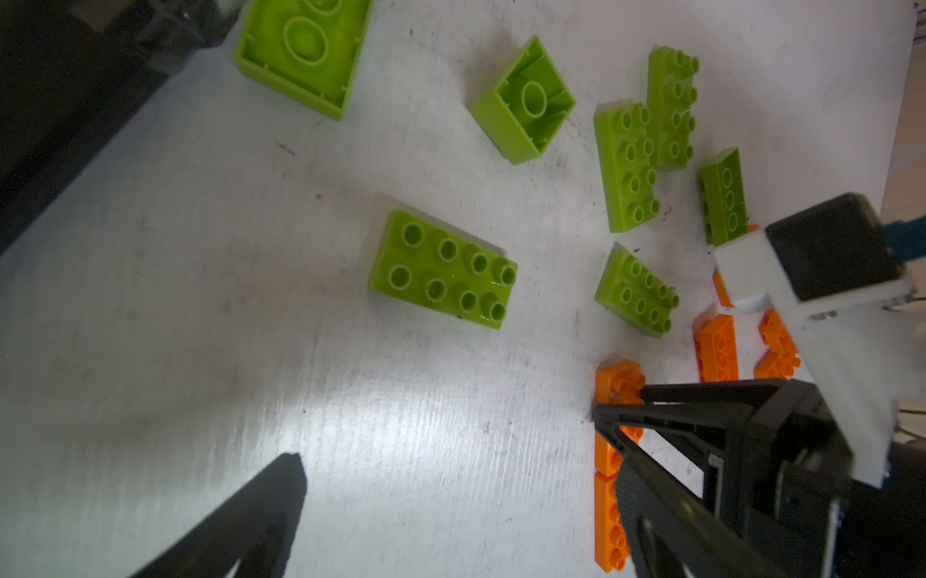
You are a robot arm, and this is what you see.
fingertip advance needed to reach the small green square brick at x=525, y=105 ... 9.5 centimeters
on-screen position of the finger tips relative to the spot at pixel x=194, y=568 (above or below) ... above
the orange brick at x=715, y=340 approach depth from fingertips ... 14.1 centimeters
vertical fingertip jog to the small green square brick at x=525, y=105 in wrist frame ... up by 9.1 centimeters
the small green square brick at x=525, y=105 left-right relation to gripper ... right
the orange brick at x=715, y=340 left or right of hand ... right
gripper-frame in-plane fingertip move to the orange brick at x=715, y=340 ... right by 19.6 centimeters, down by 5.7 centimeters
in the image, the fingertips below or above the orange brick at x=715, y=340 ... below
